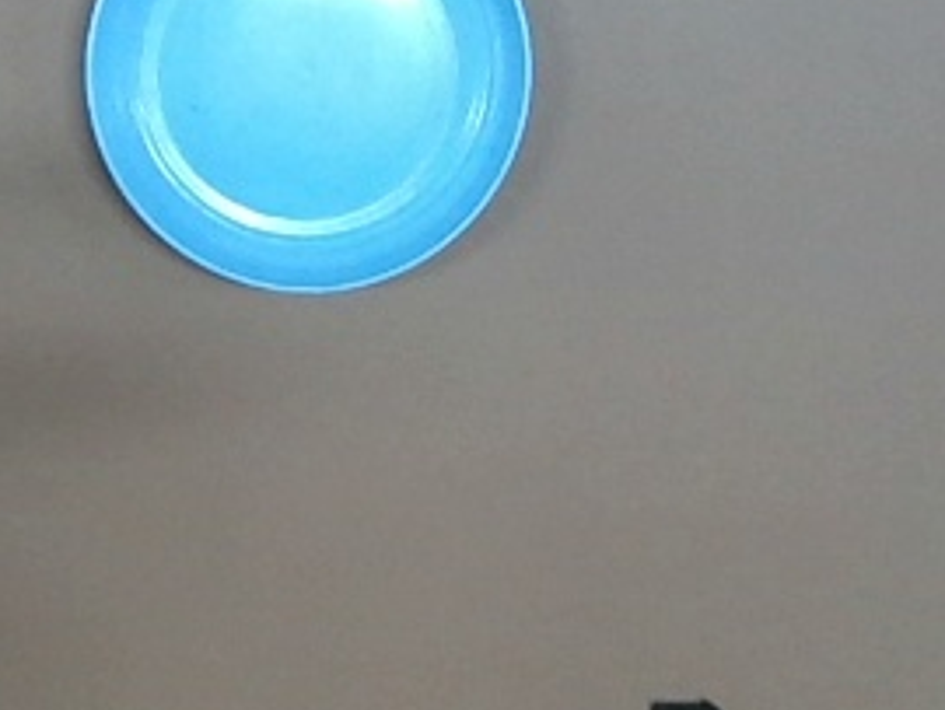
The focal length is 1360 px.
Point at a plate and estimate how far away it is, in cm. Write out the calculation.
Pixel: (306, 54)
Edges: (89, 69), (530, 69)
Size in pixels = 530 - 89 = 441 px
Real size: about 19.5 cm
Distance from the camera = focal length * real size / size in pixels = 1360 * 19.5 / 441 = 60.1 cm
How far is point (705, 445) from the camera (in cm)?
66.4
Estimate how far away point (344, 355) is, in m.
0.646
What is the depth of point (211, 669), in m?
0.674
